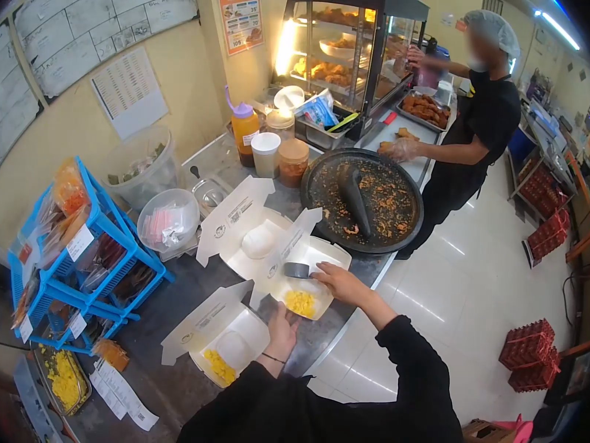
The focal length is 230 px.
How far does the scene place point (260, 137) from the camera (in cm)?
65.6

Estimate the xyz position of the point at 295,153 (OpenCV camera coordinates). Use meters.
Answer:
(0.002, -0.199, 0.648)

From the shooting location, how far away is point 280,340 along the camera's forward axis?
39.5 centimetres

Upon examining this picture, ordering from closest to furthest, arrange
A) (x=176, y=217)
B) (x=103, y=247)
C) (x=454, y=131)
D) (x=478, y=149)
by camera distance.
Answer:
1. (x=103, y=247)
2. (x=176, y=217)
3. (x=478, y=149)
4. (x=454, y=131)

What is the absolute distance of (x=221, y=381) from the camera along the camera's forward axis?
42.8cm

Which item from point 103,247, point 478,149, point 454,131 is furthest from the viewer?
point 454,131

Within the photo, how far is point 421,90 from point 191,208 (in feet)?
4.79

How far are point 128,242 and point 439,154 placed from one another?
937 millimetres

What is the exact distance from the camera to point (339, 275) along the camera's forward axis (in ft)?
1.51

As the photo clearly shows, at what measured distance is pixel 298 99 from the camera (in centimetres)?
82.1

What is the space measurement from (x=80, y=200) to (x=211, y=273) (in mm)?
390

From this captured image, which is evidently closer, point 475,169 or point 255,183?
point 255,183

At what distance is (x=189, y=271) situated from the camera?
566 millimetres

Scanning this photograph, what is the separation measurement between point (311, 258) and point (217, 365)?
36.9 centimetres

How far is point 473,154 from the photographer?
1.929ft

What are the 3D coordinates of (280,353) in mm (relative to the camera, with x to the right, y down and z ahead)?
(-23, 250, 380)

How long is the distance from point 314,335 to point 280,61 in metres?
1.05

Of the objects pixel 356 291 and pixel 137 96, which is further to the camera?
pixel 137 96

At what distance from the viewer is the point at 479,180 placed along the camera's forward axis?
2.419 feet

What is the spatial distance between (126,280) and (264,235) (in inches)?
16.49

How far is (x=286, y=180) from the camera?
706mm

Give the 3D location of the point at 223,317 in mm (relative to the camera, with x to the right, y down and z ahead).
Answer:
(-160, 220, 469)

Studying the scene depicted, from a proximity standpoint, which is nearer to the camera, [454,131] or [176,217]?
[176,217]
